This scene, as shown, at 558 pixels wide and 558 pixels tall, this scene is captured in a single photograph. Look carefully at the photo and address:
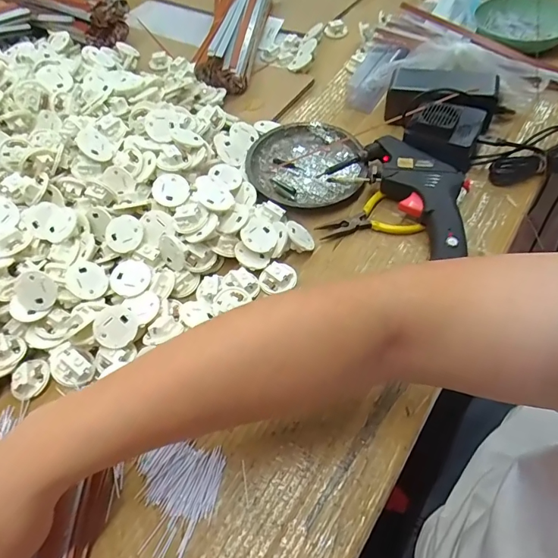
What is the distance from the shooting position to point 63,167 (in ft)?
1.520

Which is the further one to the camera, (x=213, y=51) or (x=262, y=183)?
(x=213, y=51)

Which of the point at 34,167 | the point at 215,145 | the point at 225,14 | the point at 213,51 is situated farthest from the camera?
the point at 225,14

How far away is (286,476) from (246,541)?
5.4cm

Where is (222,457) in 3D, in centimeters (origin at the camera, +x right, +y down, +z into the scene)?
(-4.6, 14.6, 34.7)

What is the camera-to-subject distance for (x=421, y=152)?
1.580 ft

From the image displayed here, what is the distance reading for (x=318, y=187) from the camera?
51.2 cm

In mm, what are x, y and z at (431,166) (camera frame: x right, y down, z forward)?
(171, -126, 472)

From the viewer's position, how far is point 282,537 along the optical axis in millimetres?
314

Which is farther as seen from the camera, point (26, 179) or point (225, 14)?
point (225, 14)

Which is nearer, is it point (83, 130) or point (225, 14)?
point (83, 130)

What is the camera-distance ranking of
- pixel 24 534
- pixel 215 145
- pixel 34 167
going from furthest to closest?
1. pixel 215 145
2. pixel 34 167
3. pixel 24 534

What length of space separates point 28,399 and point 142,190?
23.8cm

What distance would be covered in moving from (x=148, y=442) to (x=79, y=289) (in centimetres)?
20.0

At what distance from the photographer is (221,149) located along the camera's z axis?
0.512m

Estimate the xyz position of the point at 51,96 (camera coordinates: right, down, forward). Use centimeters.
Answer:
(-26.5, -21.2, 49.2)

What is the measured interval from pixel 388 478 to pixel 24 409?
1.074 ft

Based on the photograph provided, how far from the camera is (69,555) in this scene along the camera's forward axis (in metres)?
0.300

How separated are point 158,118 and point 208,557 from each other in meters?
0.438

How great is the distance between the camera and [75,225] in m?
0.434

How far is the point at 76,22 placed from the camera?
701 millimetres

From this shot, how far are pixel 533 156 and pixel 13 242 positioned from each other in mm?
566

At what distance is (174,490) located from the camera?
33.6cm
